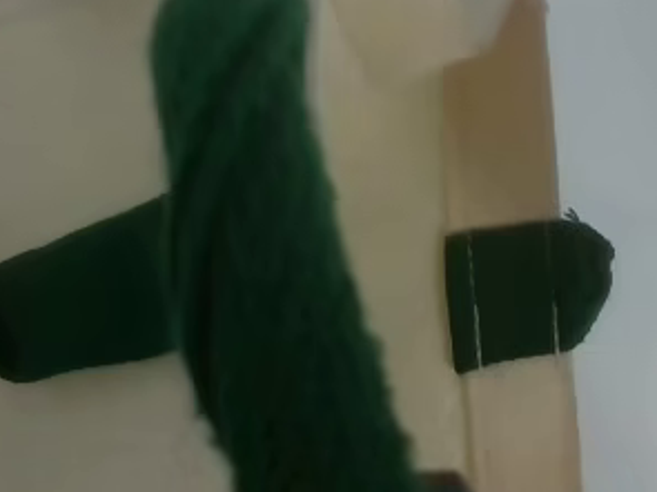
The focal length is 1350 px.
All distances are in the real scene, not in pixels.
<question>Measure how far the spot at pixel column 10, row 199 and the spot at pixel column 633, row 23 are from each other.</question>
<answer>246 mm</answer>
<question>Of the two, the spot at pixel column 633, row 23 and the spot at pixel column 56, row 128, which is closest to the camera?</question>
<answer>the spot at pixel column 56, row 128</answer>
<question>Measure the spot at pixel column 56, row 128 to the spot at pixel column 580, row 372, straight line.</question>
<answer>206 mm</answer>
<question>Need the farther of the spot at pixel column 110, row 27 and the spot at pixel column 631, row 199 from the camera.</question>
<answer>the spot at pixel column 631, row 199</answer>
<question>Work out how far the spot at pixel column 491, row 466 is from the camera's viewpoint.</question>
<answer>457 mm</answer>
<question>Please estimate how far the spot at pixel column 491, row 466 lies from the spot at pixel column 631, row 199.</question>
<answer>120 mm</answer>
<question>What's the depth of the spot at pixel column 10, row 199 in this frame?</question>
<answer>434 mm</answer>
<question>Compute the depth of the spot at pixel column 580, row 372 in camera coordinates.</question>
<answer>492 mm</answer>
